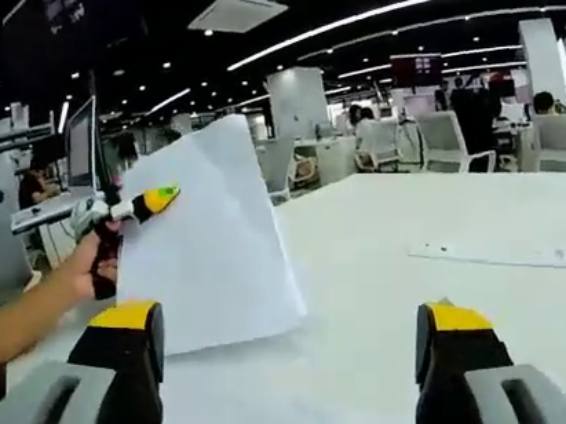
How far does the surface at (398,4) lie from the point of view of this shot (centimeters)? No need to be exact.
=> The surface at (398,4) sits about 305cm away.
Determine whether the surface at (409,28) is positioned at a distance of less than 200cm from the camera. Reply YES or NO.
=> NO
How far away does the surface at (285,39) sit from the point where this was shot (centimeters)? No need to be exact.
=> I'd estimate 435cm.
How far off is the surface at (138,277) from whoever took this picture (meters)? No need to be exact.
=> About 0.32m.
